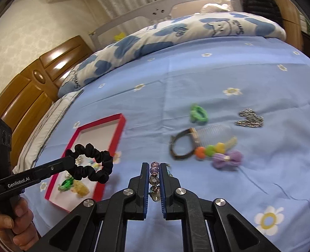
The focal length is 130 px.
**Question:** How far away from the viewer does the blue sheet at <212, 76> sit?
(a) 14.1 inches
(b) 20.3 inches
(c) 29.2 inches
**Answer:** (a) 14.1 inches

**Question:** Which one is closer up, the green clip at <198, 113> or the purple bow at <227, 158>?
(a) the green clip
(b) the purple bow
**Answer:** (b) the purple bow

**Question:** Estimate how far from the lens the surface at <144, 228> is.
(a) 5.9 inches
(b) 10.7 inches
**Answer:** (a) 5.9 inches

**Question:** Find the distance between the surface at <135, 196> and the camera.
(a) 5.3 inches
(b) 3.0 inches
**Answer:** (b) 3.0 inches

